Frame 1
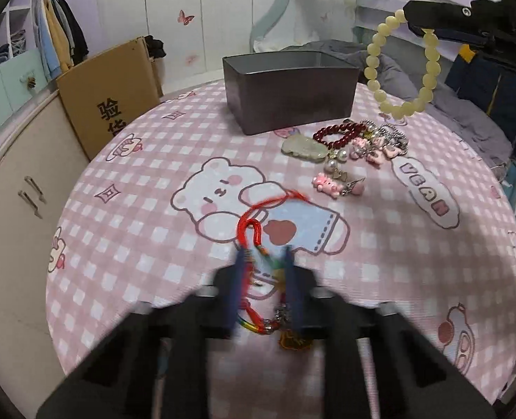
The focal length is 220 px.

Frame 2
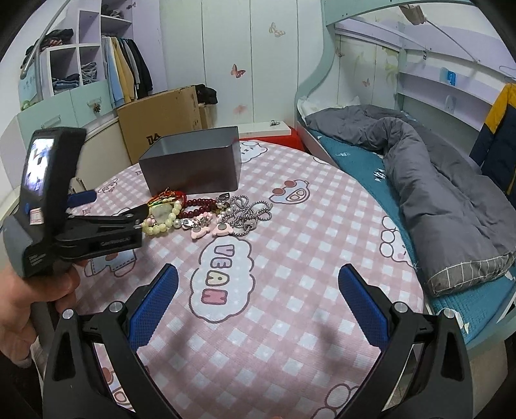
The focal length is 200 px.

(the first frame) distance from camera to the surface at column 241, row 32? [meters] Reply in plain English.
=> Looks like 1.242 m.
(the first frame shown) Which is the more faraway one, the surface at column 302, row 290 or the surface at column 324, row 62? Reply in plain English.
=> That would be the surface at column 324, row 62.
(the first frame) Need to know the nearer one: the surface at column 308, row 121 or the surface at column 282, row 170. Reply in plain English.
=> I'd say the surface at column 282, row 170.
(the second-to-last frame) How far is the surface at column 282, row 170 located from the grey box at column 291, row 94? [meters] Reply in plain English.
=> My estimate is 0.082 m.
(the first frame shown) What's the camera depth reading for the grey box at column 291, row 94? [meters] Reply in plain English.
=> About 0.192 m from the camera.
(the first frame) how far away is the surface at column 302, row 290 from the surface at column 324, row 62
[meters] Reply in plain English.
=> They're about 0.294 m apart.
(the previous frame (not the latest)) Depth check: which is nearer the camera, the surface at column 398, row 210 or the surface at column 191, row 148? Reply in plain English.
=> The surface at column 398, row 210 is closest.
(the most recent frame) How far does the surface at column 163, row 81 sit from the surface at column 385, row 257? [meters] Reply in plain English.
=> Roughly 1.818 m in a straight line.
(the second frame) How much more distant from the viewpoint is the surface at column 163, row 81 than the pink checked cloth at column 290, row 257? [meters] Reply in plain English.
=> Around 1.086 m, I think.
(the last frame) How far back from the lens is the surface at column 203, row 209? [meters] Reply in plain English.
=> 0.245 m from the camera.
